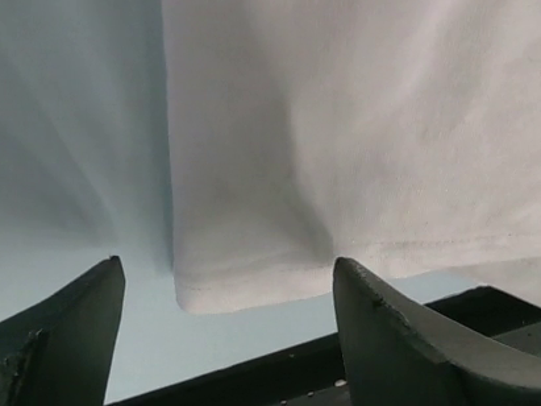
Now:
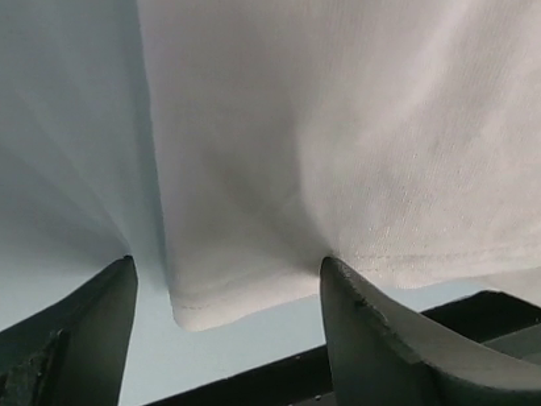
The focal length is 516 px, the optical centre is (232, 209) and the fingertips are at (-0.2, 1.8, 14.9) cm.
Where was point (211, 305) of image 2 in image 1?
[212, 288]
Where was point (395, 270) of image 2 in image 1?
[388, 258]
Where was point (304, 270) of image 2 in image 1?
[301, 266]
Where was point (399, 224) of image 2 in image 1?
[392, 210]
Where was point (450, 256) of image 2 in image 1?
[440, 243]
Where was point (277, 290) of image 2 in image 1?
[273, 285]
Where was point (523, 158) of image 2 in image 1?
[503, 146]
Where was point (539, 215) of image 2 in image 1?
[520, 203]
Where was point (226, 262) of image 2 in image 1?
[226, 244]
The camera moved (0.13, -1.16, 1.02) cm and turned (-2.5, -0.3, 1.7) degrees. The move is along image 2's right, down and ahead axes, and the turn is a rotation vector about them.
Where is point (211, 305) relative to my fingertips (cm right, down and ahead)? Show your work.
Match in image 1: (212, 288)
Lens distortion: small
With the camera's turn undone = (212, 288) rotated by (2.5, 0.3, -1.7) degrees = (217, 266)
Shift in y = 266 - 305 = -39 px
Pixels from centre = 266 - 209 = 57 px
Depth = (focal length * move down - pixels from centre * move ahead) / shift = (516 * (-1.16) - 57 * 1.02) / (-39) = (-598.56 - 58.14) / (-39) = -656.7 / (-39) = 16.8 cm
Right of the camera = (x - centre x) * depth / focal length = (211 - 232) * 16.8 / 516 = -0.7 cm
Down from the camera = (y - centre y) * depth / focal length = (305 - 209) * 16.8 / 516 = 3.1 cm
From the fingertips = (right, down, depth) - fingertips = (-0.7, 3.1, 16.8) - (-0.2, 1.8, 14.9) = (-0.5, 1.3, 1.9) cm
Would closing now pinch that exact spot? no
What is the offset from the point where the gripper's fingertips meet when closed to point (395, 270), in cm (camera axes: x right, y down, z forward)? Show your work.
Match in image 1: (388, 258)
Lens distortion: small
With the camera's turn undone = (388, 258) rotated by (2.5, 0.3, -1.7) degrees = (392, 231)
Shift in y = 231 - 270 = -39 px
Pixels from centre = 231 - 209 = 22 px
Depth = (focal length * move down - pixels from centre * move ahead) / shift = (516 * (-1.16) - 22 * 1.02) / (-39) = (-598.56 - 22.44) / (-39) = -621 / (-39) = 15.9 cm
Right of the camera = (x - centre x) * depth / focal length = (395 - 232) * 15.9 / 516 = 5.0 cm
Down from the camera = (y - centre y) * depth / focal length = (270 - 209) * 15.9 / 516 = 1.9 cm
From the fingertips = (right, down, depth) - fingertips = (5.0, 1.9, 15.9) - (-0.2, 1.8, 14.9) = (5.2, 0.1, 1.0) cm
Would closing now pinch that exact spot? no
